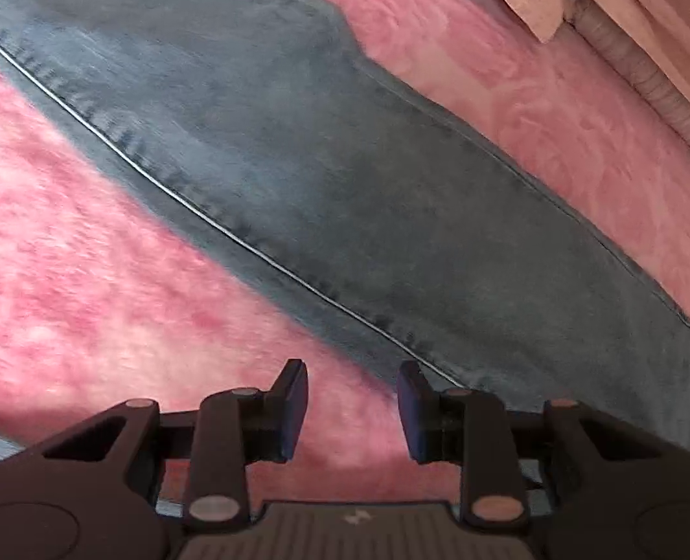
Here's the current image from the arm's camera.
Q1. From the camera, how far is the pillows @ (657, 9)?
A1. 0.404m.

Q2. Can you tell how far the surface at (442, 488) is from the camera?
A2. 0.229m.

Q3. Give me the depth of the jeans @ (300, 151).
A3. 0.267m.

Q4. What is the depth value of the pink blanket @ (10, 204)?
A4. 0.187m.

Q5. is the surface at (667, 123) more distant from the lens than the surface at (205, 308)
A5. Yep.

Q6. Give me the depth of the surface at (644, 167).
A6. 0.472m.

